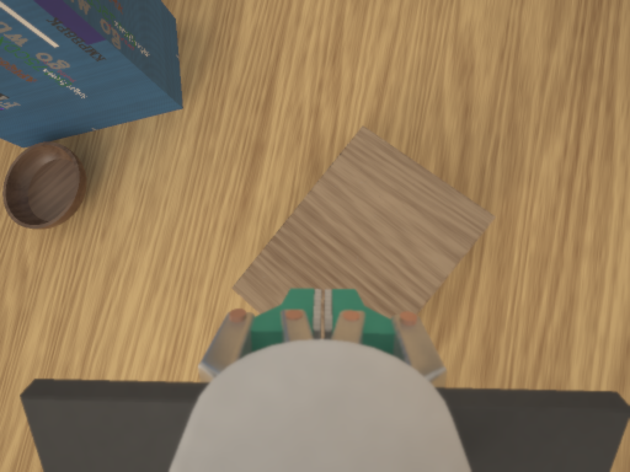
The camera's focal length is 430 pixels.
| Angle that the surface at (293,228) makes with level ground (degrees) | 0 degrees |
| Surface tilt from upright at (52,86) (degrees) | 0 degrees |
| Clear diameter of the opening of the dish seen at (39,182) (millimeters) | 47 mm |
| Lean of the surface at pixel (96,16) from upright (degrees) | 0 degrees |
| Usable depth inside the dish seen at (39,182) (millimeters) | 11 mm |
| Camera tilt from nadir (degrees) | 16 degrees |
